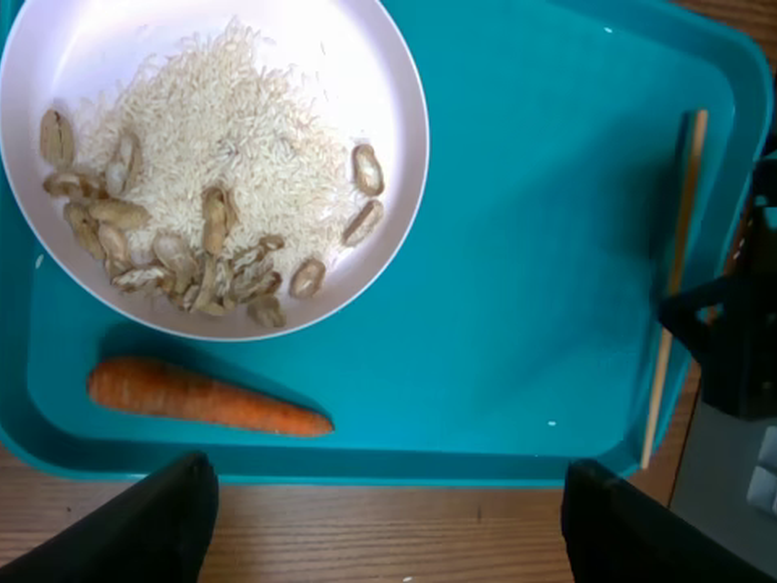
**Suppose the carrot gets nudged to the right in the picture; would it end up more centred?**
yes

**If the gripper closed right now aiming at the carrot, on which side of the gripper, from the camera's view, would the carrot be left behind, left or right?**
left

